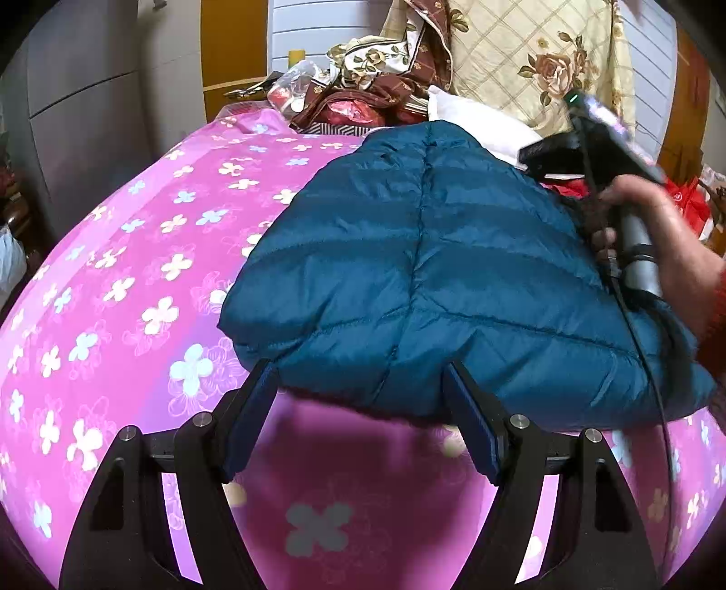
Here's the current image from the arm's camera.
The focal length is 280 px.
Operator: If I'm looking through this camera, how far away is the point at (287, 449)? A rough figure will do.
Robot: That's 14 centimetres.
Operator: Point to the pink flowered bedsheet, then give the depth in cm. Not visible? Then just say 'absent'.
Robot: (136, 272), 23 centimetres
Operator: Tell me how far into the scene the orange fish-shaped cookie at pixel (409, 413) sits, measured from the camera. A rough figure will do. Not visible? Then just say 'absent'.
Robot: absent
